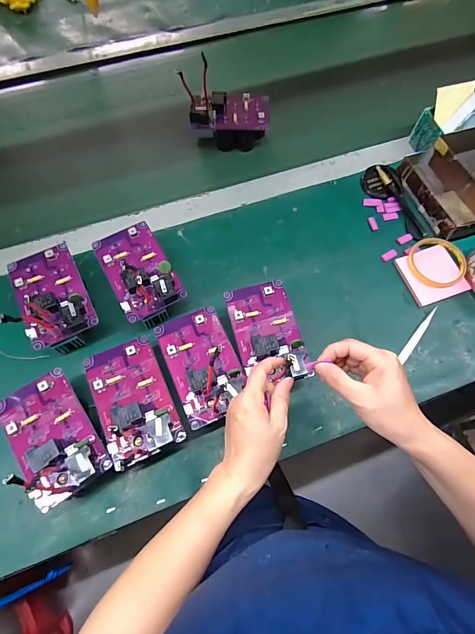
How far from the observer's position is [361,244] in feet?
1.910

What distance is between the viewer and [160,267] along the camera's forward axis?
0.483 metres

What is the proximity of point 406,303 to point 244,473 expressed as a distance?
0.378 metres

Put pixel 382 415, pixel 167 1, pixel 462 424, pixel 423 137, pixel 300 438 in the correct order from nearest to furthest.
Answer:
pixel 382 415, pixel 300 438, pixel 423 137, pixel 167 1, pixel 462 424

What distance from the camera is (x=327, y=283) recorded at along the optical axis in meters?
0.555

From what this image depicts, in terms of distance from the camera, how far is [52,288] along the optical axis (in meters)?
0.476

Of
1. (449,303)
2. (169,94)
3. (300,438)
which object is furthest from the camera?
(169,94)

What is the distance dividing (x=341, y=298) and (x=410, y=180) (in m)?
0.258

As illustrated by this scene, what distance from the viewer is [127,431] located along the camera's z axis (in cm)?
39.7

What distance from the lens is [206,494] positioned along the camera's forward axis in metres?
0.321

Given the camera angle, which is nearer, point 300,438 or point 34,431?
point 34,431

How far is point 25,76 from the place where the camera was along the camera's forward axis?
741 mm

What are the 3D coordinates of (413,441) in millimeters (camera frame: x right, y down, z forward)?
(146, 103, 296)

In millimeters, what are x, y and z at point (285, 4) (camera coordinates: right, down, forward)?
(111, -716, 817)

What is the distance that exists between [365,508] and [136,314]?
1.036 metres

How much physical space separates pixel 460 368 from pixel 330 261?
0.239 metres

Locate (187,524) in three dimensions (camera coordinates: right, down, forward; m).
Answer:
(-0.043, 0.178, 0.307)

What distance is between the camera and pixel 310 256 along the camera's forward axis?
571 mm

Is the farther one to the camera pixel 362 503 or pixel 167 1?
pixel 362 503

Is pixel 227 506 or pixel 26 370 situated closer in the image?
pixel 227 506

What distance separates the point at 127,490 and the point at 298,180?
0.546 meters

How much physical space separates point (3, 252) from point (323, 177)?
1.780 feet

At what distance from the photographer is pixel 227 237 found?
1.900ft
